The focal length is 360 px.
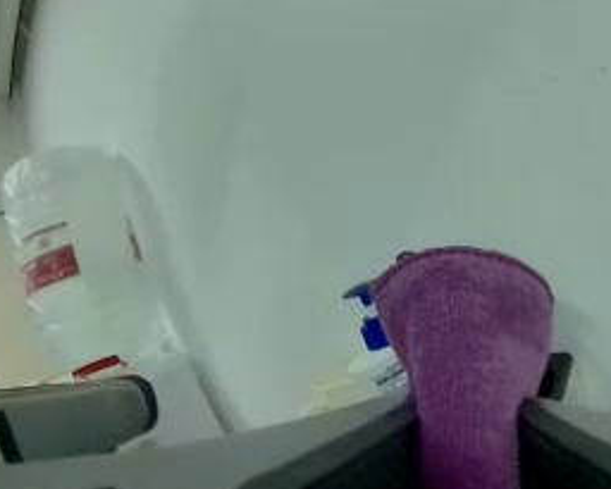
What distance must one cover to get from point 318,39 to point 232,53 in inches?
6.08

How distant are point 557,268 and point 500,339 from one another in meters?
0.189

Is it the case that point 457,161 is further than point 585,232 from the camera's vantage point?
Yes

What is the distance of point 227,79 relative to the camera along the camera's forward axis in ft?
1.519

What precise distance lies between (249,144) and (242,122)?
2.9 centimetres

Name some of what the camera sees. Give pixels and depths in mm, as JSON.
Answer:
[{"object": "cloth", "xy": [466, 411], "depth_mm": 79}, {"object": "blue pump", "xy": [368, 323], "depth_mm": 309}]

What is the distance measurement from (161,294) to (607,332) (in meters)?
0.830

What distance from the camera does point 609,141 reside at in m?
0.170

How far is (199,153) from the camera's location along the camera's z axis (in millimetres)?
554

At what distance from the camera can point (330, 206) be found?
1.250 ft

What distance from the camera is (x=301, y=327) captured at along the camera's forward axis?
0.480m

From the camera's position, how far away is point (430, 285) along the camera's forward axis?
0.326 ft

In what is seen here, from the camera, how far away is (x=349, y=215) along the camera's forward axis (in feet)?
1.196

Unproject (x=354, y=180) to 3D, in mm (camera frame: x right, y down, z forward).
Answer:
(45, -62, 347)

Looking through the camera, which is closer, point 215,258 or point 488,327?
point 488,327

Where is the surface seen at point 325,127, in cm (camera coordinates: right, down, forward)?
(1.6, -11.5, 35.8)

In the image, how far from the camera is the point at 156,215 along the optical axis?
0.733 meters

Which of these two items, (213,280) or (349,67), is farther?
(213,280)
